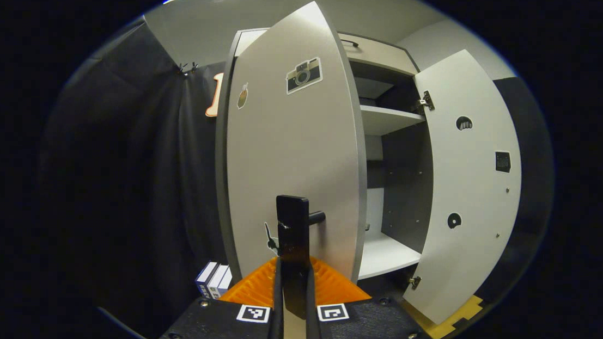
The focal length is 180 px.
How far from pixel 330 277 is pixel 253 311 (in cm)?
6.5

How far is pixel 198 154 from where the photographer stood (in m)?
0.76

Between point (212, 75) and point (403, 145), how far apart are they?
104.1 centimetres

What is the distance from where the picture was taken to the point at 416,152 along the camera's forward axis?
439mm

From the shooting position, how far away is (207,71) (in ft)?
2.56

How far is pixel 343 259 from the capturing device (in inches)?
5.41

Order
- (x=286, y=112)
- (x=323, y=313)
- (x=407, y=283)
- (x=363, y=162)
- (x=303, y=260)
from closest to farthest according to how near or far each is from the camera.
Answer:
(x=323, y=313) → (x=303, y=260) → (x=363, y=162) → (x=286, y=112) → (x=407, y=283)

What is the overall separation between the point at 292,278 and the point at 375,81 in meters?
0.62

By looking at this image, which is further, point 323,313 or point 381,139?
point 381,139

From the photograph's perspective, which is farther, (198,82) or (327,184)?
(198,82)

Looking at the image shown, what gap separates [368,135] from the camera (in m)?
0.66

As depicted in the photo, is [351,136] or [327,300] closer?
[327,300]

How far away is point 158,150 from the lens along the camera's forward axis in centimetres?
58.1

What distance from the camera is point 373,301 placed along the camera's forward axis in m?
0.06

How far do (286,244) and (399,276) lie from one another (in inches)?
23.80

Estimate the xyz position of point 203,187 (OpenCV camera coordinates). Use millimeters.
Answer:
(-479, 92, 752)

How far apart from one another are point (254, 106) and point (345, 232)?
9.09 inches

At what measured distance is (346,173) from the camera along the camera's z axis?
145mm

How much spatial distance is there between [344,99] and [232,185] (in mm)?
233

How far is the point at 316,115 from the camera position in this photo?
0.17 meters

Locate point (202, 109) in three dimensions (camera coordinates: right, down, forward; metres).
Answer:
(-0.513, -0.374, 0.768)

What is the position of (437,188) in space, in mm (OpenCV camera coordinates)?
(350, 45, 344)

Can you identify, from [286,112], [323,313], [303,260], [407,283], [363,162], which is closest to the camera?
[323,313]
